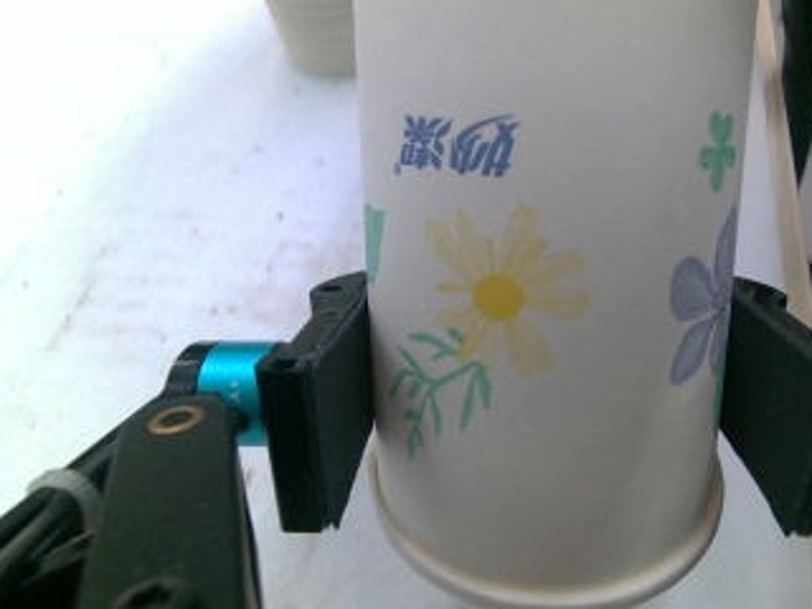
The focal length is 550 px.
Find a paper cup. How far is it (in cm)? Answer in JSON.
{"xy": [554, 107], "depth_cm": 6.7}
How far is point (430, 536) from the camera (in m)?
0.09
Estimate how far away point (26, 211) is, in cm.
23.7
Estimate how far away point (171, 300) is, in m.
0.21
